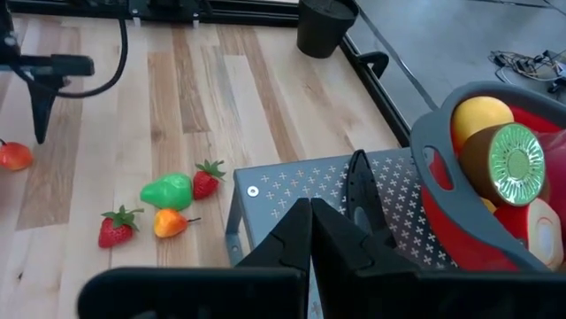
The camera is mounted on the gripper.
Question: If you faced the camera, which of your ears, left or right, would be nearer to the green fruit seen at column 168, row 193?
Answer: Right.

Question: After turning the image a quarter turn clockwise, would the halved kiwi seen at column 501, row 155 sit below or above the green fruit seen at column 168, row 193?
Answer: Below.

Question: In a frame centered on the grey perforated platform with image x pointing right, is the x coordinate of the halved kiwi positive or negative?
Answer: Positive.

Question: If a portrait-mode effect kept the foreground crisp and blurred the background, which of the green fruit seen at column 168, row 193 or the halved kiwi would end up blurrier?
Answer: The green fruit.

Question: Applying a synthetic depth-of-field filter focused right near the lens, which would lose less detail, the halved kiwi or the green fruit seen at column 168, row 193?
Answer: The halved kiwi.

